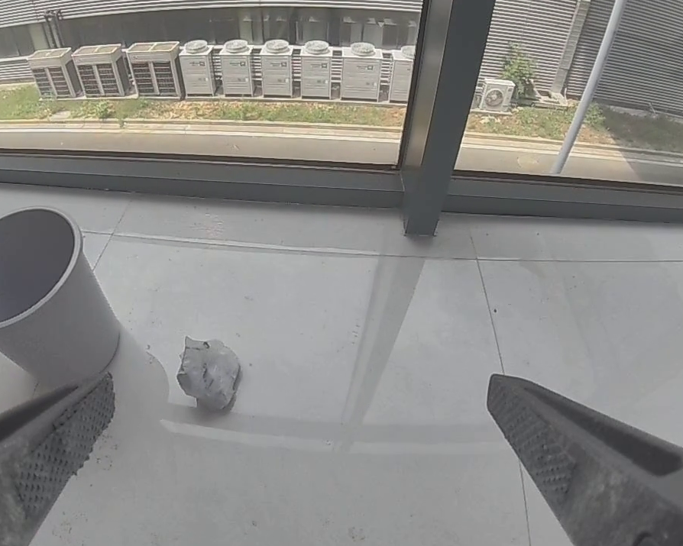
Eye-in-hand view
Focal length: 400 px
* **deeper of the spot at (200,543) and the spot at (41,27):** The spot at (41,27)
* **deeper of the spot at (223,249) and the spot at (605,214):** The spot at (605,214)
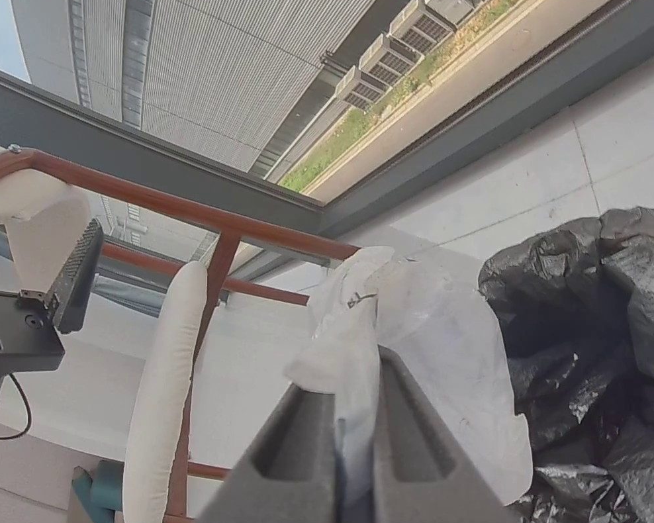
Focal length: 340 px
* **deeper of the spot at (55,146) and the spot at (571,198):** The spot at (55,146)
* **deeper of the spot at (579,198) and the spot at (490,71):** The spot at (490,71)
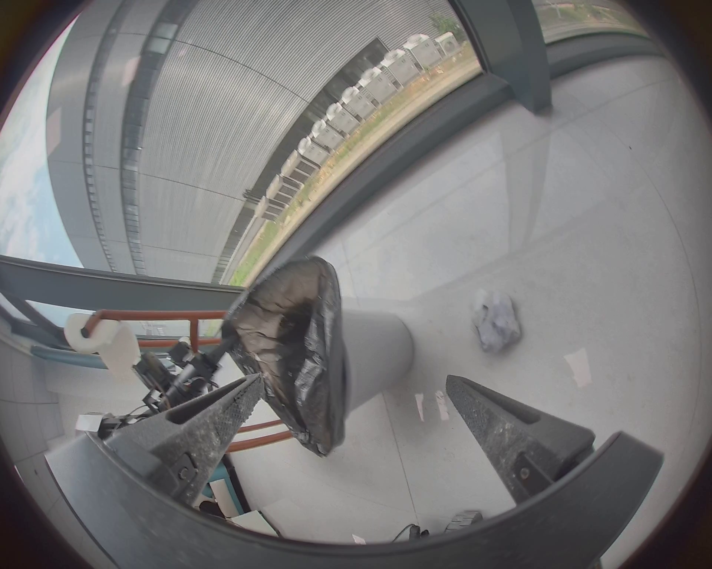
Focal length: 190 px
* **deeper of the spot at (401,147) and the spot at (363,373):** The spot at (401,147)
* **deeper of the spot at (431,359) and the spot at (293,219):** The spot at (293,219)
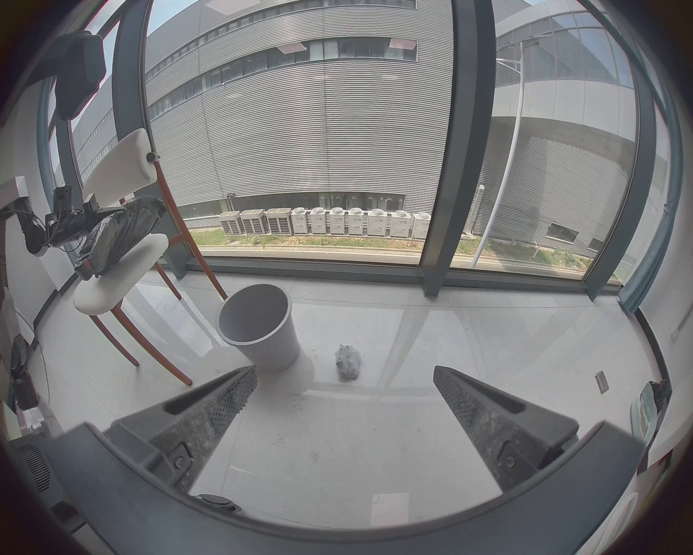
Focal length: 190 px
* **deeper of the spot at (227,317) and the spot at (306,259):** The spot at (306,259)
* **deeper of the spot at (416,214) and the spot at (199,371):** The spot at (416,214)
